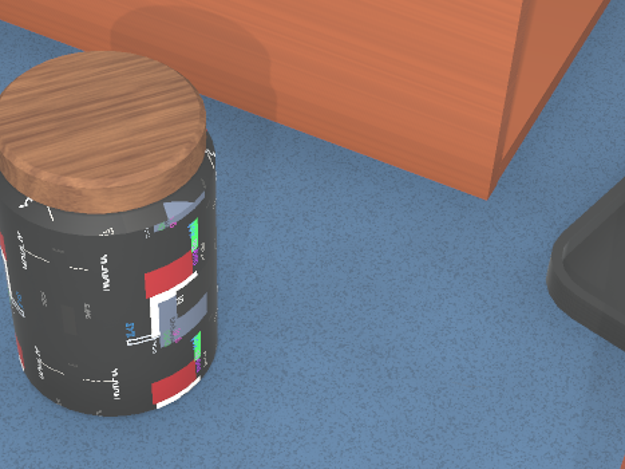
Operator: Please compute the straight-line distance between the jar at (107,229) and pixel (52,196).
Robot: 0.8 inches.
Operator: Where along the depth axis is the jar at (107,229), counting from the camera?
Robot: 17.9 inches.
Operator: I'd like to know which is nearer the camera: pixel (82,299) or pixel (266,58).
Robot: Pixel (82,299).
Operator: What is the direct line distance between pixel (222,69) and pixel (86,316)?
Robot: 7.8 inches.
